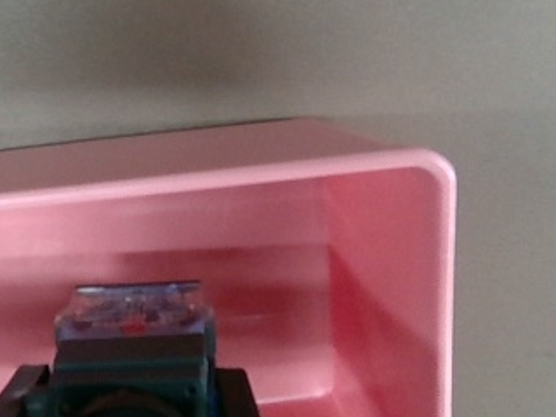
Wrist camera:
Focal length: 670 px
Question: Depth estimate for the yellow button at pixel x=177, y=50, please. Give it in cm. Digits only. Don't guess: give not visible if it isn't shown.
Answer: not visible

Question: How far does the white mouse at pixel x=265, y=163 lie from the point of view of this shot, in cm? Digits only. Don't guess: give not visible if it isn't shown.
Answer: not visible

